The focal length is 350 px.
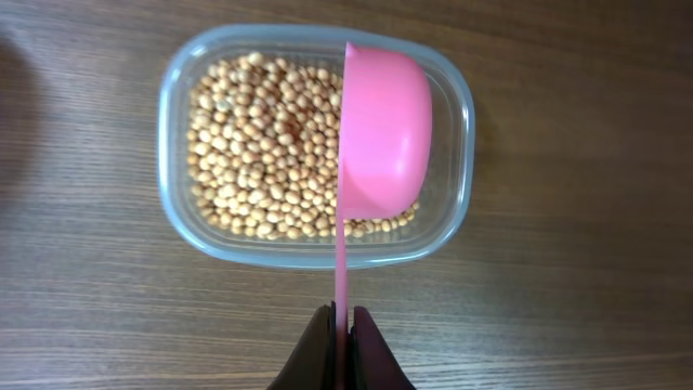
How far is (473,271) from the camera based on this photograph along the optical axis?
0.277 meters

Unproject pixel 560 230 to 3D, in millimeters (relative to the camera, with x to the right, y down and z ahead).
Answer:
(180, 29, 288)

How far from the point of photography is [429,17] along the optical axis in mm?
254

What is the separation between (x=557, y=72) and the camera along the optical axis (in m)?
0.275

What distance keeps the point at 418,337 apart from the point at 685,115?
29.8 centimetres

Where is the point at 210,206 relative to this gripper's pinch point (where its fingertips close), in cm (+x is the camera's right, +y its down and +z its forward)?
(-6.8, -2.9, 8.5)

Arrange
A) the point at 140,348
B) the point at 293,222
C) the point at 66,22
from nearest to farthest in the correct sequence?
the point at 293,222 < the point at 66,22 < the point at 140,348

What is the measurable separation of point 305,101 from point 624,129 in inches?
10.79

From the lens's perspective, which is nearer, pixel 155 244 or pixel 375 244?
pixel 375 244

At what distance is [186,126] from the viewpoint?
171mm

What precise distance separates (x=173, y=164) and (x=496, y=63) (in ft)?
0.778

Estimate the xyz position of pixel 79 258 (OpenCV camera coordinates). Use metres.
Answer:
(-0.172, 0.042, 0.228)

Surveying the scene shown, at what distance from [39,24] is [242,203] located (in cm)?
17.4

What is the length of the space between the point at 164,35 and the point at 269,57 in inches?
3.73

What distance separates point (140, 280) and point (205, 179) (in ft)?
0.359

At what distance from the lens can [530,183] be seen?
0.916 feet

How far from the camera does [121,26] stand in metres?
0.221

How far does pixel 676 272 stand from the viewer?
31.1 centimetres

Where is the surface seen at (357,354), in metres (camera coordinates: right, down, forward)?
(0.003, 0.030, 0.066)

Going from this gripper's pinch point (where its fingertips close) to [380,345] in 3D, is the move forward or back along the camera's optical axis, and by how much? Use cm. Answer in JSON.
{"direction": "back", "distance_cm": 2.5}

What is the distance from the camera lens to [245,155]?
6.92 inches

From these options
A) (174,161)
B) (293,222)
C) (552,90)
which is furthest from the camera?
(552,90)

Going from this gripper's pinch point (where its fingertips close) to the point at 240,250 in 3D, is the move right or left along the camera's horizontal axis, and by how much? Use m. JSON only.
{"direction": "left", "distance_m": 0.050}

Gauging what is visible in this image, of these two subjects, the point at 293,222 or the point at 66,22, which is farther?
the point at 66,22

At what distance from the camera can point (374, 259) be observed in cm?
18.6

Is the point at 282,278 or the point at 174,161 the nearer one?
the point at 174,161

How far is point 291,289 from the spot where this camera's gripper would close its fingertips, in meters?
0.166
